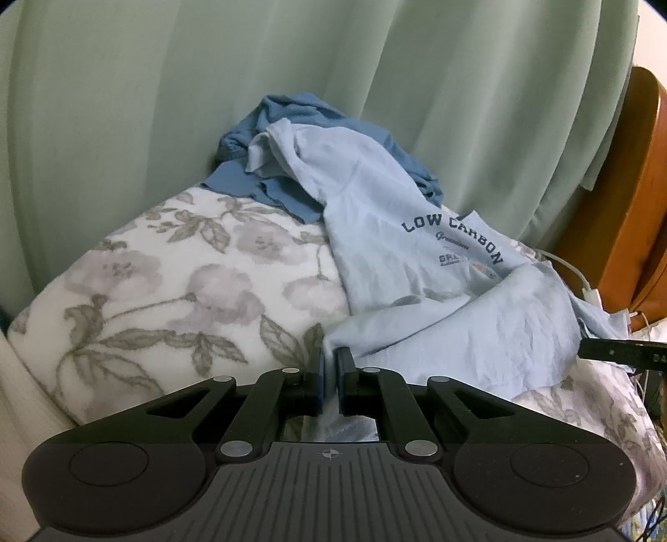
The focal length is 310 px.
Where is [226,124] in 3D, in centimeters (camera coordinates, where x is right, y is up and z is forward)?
(-17.3, 26.2, 44.4)

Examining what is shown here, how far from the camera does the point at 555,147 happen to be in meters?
0.447

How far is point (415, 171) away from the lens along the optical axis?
19.71 inches

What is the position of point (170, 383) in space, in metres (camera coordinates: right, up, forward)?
(-0.079, -0.048, 0.133)

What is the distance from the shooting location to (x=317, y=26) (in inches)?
16.19

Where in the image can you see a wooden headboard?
(638, 208)

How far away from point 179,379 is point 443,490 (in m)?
0.132

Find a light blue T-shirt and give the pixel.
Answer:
(417, 249)

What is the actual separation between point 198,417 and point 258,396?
2.0 centimetres

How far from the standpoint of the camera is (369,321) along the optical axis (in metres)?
0.177

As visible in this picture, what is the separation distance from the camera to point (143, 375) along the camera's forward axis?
130mm

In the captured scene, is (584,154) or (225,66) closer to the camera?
(225,66)

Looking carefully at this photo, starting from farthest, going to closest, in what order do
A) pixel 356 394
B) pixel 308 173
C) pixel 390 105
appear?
pixel 390 105, pixel 308 173, pixel 356 394

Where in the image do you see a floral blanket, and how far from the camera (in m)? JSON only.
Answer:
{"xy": [166, 271], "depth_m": 0.194}

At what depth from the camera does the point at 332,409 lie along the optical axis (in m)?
0.125

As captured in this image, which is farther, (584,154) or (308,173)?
(584,154)

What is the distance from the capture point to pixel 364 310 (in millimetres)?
223

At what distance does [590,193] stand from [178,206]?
0.754 meters

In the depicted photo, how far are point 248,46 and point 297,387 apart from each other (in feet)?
1.715

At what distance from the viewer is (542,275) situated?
257mm
